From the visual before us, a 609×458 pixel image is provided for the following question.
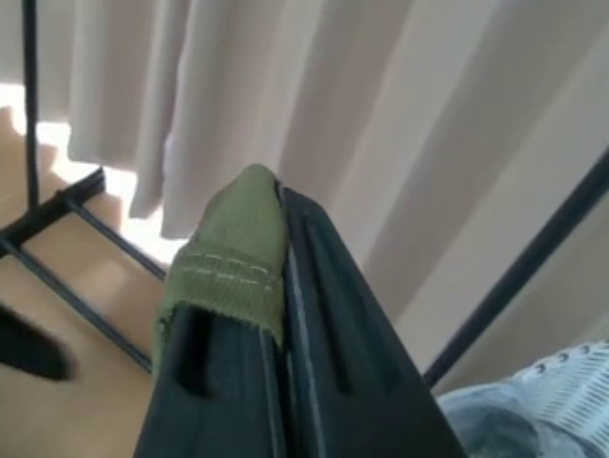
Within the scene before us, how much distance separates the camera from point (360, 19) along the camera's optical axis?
0.724 meters

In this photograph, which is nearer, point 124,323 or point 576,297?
point 576,297

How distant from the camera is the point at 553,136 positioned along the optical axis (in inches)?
28.20

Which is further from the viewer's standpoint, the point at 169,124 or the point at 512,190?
the point at 169,124

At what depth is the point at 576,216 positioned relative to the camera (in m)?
0.554

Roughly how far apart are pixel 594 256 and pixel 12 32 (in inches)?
38.88

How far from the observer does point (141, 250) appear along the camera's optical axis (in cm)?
110.2

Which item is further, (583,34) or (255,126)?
(255,126)

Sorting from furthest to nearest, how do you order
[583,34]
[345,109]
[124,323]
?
[124,323], [345,109], [583,34]

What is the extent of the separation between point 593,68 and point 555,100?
4.8 centimetres

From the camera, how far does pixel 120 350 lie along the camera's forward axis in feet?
3.166

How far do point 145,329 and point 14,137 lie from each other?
530mm

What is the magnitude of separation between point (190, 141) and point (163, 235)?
9.21 inches

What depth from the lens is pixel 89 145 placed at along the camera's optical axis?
1.076m

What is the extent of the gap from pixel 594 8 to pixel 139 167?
2.413 feet

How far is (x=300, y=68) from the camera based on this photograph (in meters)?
0.805

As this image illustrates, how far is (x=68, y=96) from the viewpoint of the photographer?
3.624 ft

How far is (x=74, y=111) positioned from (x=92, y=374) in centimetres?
46.2

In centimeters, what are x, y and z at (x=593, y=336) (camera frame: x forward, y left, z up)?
(78.0, -34.2, -13.0)

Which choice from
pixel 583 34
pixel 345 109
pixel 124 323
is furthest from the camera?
pixel 124 323

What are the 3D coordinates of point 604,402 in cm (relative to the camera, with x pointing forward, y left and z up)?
(74.0, -33.7, -19.8)

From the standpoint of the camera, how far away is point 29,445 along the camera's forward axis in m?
0.836

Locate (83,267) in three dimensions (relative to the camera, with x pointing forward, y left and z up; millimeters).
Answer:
(1046, 397, -70)
